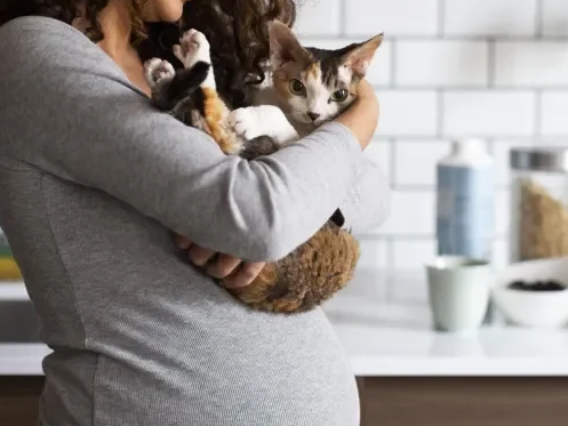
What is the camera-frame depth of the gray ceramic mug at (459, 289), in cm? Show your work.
Opposite edges: (459, 255), (459, 332)
Actual span across the line of sight ≈ 12.2 cm
Span in the image = 332 - 255 = 77 px
Focal length ≈ 1180 px
Distance = focal length * actual span / span in the image = 1180 * 12.2 / 77 = 187.0 cm
